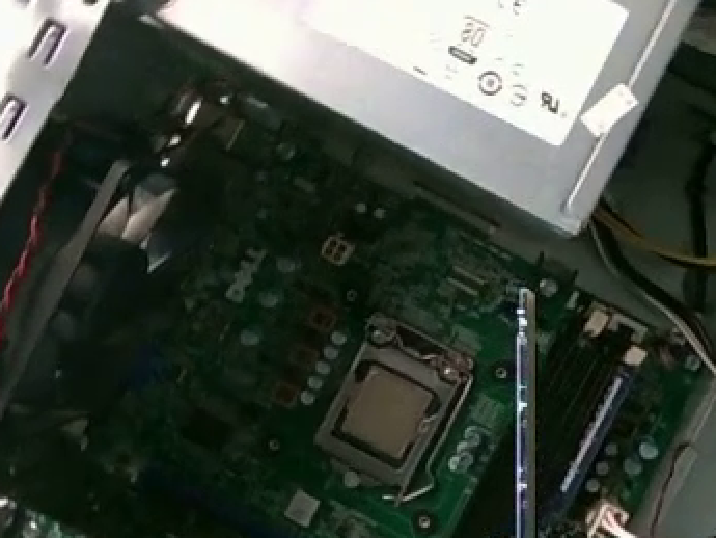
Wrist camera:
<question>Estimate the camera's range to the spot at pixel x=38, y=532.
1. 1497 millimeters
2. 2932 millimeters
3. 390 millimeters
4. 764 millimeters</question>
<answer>3</answer>
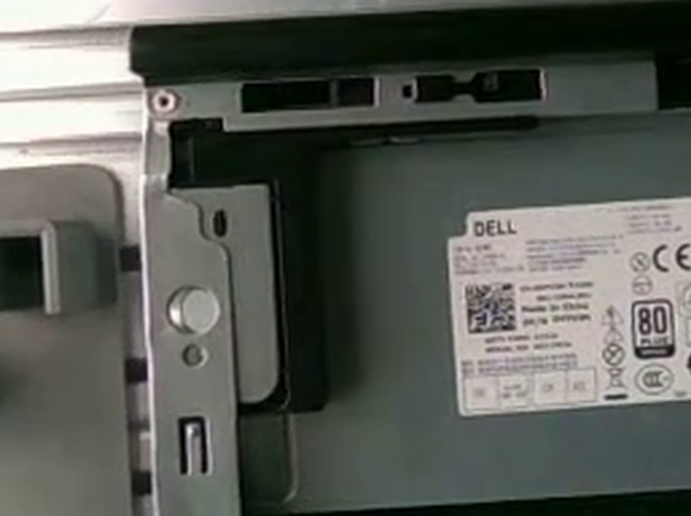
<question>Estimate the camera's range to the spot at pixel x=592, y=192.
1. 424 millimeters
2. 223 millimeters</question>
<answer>2</answer>
